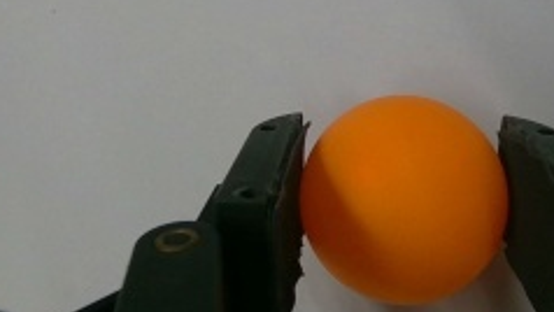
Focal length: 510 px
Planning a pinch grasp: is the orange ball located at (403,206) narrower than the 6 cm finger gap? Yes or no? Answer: yes
